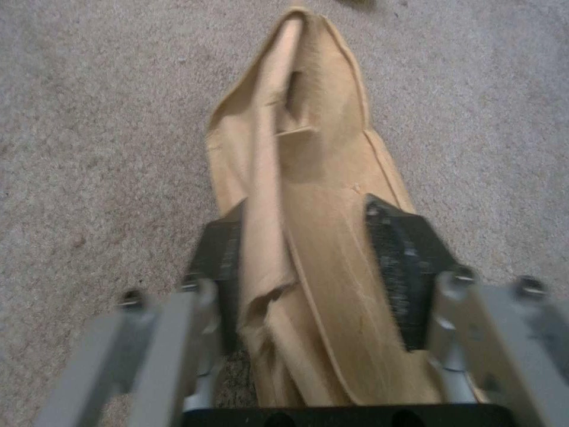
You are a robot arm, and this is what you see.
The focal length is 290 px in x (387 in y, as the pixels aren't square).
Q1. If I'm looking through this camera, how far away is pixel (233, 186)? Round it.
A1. 13 centimetres.

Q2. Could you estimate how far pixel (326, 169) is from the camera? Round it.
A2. 14 centimetres.

